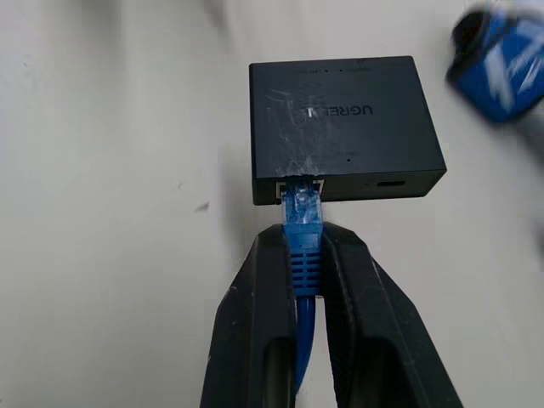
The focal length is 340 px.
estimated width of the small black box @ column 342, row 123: 5.3 centimetres.
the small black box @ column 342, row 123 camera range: 9.9 centimetres.
